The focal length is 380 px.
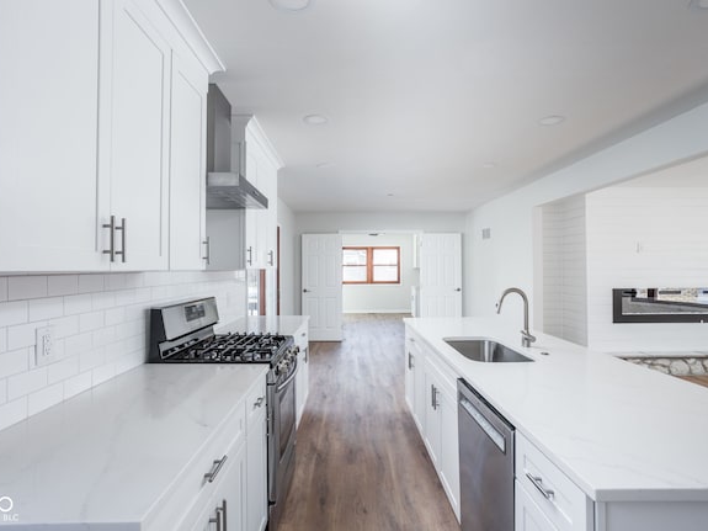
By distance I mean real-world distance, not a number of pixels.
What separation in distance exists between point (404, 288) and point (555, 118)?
859 centimetres

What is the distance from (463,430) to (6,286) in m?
1.83

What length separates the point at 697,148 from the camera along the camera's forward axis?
8.16ft

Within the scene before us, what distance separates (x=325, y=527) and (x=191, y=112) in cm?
220

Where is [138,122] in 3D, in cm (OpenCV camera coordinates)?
(-74, -49, 130)

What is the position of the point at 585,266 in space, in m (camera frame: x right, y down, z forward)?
(3.05, 0.02, 4.94)

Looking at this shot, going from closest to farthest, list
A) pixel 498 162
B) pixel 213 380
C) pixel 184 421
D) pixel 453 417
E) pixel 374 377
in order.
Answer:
1. pixel 184 421
2. pixel 213 380
3. pixel 453 417
4. pixel 498 162
5. pixel 374 377

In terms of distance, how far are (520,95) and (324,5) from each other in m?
1.42

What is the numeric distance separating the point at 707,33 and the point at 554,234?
388 centimetres

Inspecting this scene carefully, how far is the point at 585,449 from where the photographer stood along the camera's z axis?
41.6 inches

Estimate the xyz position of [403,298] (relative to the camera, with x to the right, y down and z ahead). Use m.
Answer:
(1.46, 0.98, 11.13)

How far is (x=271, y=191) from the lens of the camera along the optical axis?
11.7ft

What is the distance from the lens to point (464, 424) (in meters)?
1.76

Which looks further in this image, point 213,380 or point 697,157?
point 697,157

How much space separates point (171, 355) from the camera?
199 cm

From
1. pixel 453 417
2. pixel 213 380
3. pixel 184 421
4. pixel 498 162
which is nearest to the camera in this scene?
pixel 184 421

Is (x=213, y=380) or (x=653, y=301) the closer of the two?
(x=213, y=380)

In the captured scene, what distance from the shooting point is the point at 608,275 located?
4.94 m

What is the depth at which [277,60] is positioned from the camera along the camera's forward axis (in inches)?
76.1

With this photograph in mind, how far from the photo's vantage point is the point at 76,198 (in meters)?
0.99

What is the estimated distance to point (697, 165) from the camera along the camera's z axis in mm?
3886

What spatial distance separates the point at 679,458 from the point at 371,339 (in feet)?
20.7
